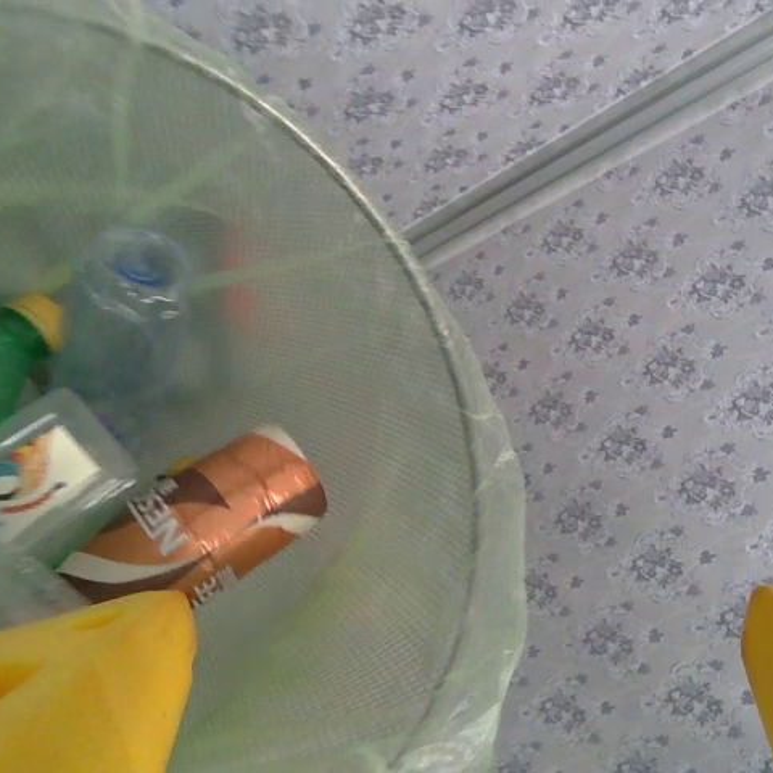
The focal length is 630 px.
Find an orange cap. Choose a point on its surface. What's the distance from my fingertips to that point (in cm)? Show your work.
Where the fingertips would meet: at (466, 625), depth ≈ 9.3 cm
Orange cap: at (39, 310), depth ≈ 31.5 cm
Forward = object depth - fingertip depth = 31.5 - 9.3 = 22.2 cm
Right of the fingertips ≈ -21.2 cm
Down from the fingertips ≈ -7.4 cm
Total distance = √(forward² + right² + down²) = √(22.2² + (-21.2)² + (-7.4)²) = 31.6 cm
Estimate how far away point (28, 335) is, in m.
0.31
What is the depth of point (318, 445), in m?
0.33
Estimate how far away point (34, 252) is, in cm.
29.3
